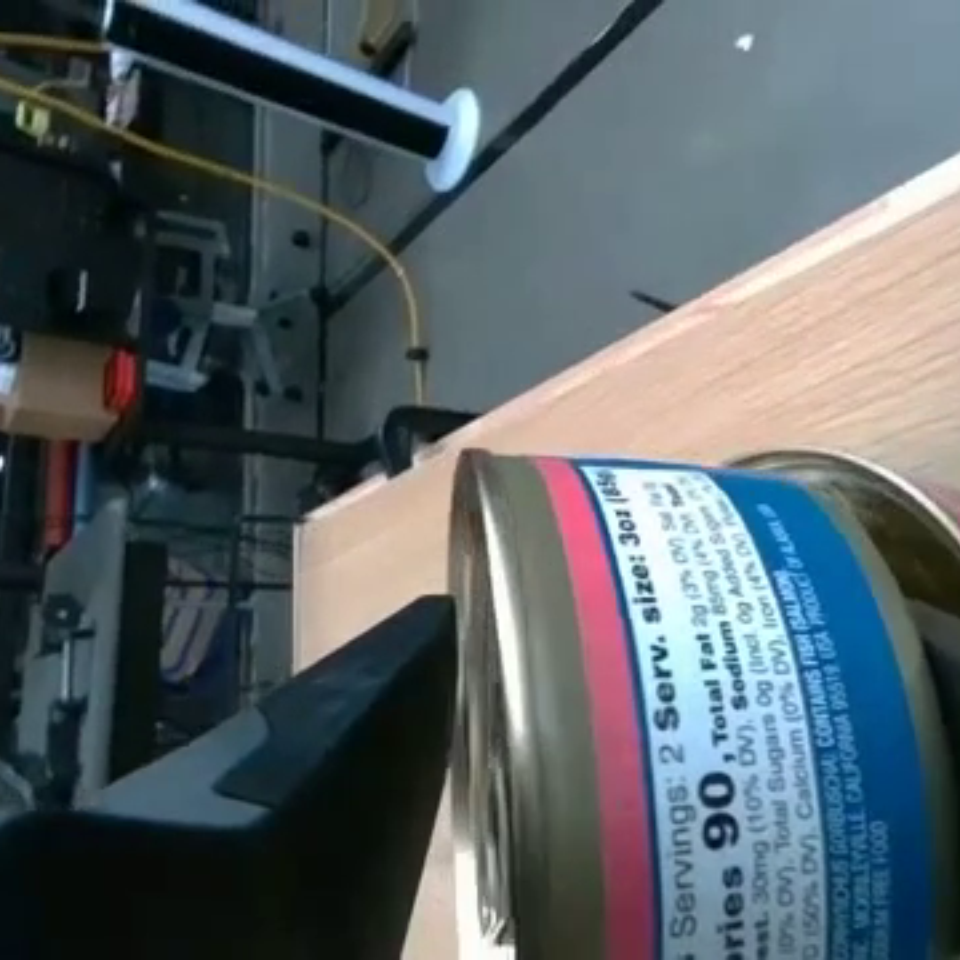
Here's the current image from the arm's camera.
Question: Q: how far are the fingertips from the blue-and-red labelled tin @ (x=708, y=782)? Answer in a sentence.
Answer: The separation between the fingertips and the blue-and-red labelled tin @ (x=708, y=782) measures 36 millimetres.

